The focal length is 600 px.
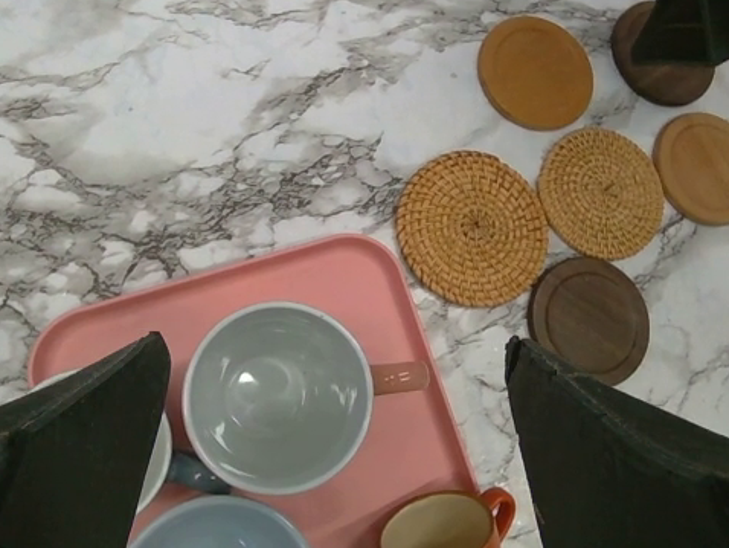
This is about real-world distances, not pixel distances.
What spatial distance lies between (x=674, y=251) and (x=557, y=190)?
0.335ft

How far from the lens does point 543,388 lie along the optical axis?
0.399 feet

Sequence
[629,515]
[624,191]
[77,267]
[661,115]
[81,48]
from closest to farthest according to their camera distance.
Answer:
1. [629,515]
2. [77,267]
3. [81,48]
4. [624,191]
5. [661,115]

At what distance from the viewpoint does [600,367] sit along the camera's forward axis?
39.7 cm

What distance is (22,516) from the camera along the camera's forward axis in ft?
0.282

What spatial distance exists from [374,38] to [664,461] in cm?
39.5

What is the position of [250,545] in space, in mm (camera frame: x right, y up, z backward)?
(-53, -127, -277)

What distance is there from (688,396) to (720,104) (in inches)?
9.29

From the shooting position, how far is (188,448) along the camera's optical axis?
302mm

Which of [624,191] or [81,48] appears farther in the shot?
[624,191]

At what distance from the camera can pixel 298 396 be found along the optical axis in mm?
316

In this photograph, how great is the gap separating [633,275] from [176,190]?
318 mm

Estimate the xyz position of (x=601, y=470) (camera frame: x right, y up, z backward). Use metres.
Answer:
(0.037, -0.031, -0.092)

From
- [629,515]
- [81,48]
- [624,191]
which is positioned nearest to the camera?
[629,515]

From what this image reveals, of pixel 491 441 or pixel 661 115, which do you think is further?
pixel 661 115

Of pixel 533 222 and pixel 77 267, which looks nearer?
pixel 77 267

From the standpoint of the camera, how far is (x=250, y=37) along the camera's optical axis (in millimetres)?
401

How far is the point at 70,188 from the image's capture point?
0.355m

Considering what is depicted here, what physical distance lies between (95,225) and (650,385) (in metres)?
0.377

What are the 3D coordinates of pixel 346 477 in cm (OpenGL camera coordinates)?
(-1.0, -11.9, -35.1)

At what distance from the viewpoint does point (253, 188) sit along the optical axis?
379 millimetres

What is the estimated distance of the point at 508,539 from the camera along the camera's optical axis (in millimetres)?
367

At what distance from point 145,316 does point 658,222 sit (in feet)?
1.171
